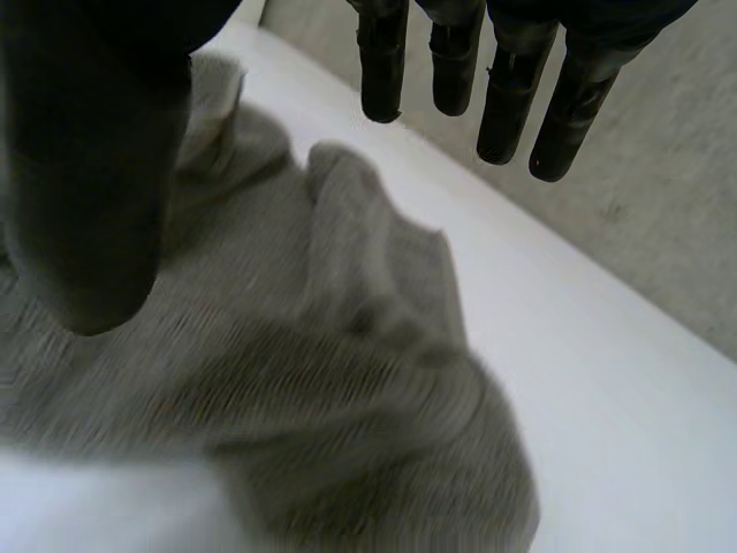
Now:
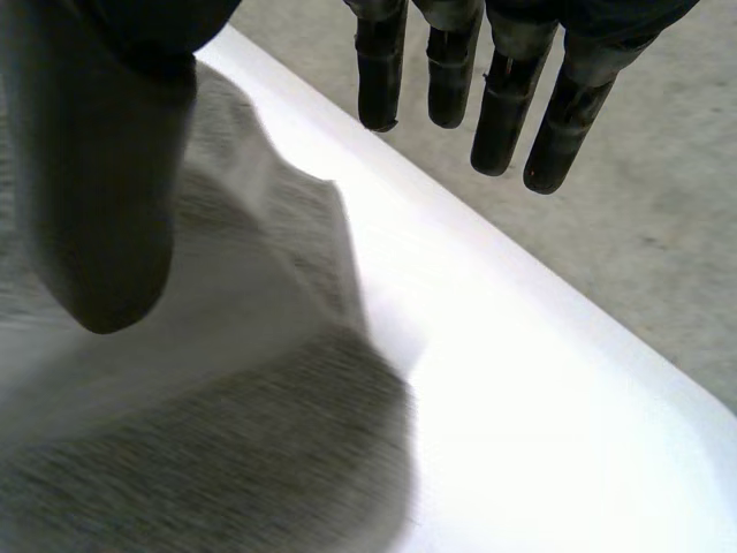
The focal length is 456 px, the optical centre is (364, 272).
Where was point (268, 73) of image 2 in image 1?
[387, 131]
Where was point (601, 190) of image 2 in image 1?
[720, 232]
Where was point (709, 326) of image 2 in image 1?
out of view
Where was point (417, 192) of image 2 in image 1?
[522, 236]
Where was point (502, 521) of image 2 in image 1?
[582, 527]
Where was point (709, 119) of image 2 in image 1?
out of view
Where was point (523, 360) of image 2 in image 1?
[619, 397]
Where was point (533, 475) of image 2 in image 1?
[618, 497]
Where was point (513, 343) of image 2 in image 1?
[610, 381]
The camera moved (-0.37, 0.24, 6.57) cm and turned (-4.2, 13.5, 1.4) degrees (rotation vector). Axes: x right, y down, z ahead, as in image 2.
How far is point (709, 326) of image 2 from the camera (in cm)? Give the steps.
In image 1: out of view, so can't triangulate
Depth by eye ≈ 58.0 cm
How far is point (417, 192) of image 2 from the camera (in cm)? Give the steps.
In image 1: (522, 236)
Lens distortion: small
Corrected for the turn = (522, 236) rotated by (4.2, -13.5, -1.4) degrees = (408, 202)
Disparity in y = 202 - 192 = 10 px
Pixels from centre = 202 - 272 = -70 px
Depth = (focal length × move down - pixels from centre × move ahead) / disparity = (456 × 0.24 - (-70) × 6.57) / 10 = (109.44 - (-459.9)) / 10 = 569.34 / 10 = 56.9 cm
